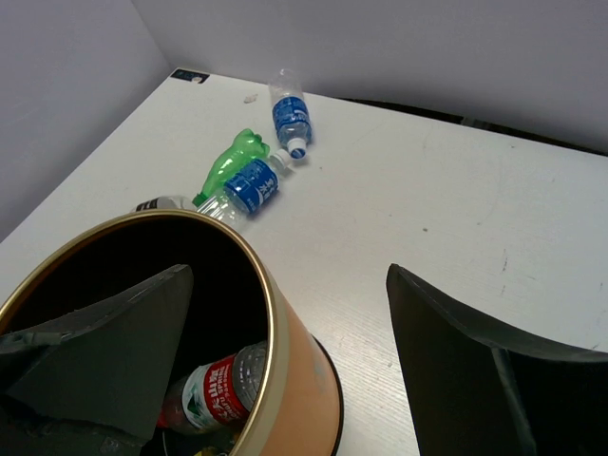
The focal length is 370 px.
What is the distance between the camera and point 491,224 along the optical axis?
20.27 inches

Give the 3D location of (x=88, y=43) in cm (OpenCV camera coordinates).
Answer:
(-44.5, -39.3, 75.9)

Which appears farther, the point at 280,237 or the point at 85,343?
the point at 280,237

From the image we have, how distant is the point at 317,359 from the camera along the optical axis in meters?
0.338

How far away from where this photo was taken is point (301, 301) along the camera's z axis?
514mm

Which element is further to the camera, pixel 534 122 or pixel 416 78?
pixel 416 78

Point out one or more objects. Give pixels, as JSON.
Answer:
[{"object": "dark-capped bottle", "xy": [161, 203]}]

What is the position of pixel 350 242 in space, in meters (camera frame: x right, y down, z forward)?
(0.067, 0.013, 0.547)

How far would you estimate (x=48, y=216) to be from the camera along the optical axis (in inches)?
28.48

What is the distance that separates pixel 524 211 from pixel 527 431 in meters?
0.527

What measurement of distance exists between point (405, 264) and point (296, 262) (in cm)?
15.4

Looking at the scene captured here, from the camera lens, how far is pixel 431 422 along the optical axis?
4.05 inches

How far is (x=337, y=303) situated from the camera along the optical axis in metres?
0.501

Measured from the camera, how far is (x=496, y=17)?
19.25 inches

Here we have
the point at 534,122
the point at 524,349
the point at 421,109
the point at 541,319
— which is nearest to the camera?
the point at 524,349

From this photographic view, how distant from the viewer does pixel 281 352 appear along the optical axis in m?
0.222

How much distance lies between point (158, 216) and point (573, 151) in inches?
23.06

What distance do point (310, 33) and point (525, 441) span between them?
2.343 feet
